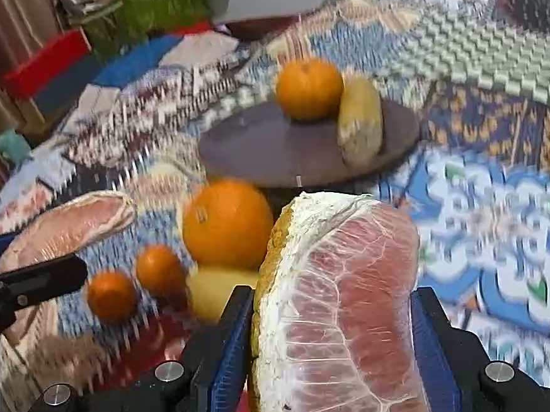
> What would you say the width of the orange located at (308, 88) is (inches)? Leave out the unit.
2.6
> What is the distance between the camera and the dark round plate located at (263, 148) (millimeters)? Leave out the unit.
343
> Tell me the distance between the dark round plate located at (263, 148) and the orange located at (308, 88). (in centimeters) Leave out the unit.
7.1
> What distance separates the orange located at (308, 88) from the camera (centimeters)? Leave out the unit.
35.3
